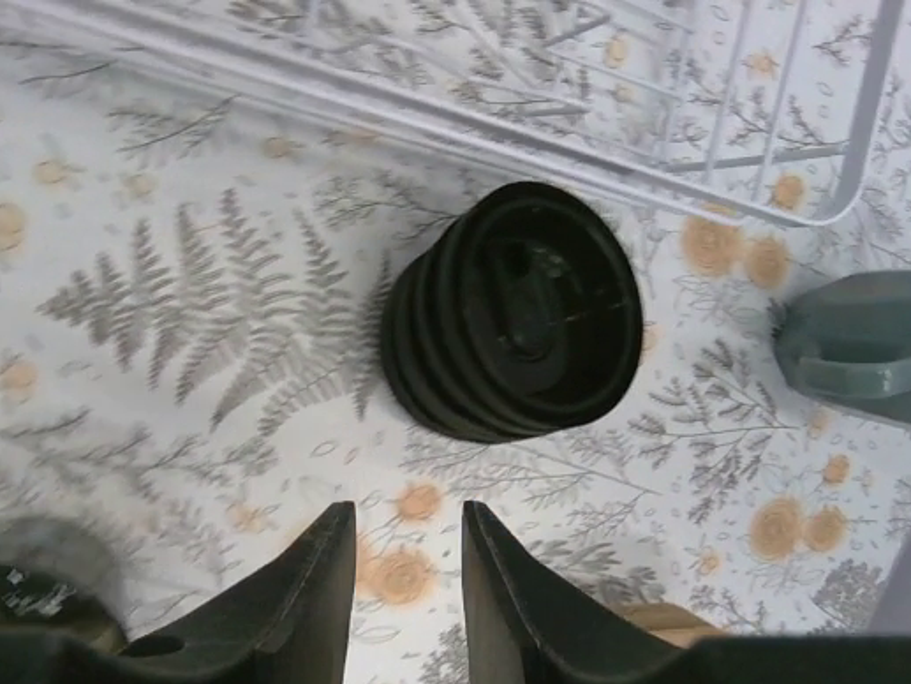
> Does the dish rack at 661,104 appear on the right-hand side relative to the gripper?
yes
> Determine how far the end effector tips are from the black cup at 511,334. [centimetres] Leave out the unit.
12.8
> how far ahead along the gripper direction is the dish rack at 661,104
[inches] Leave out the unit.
10.4
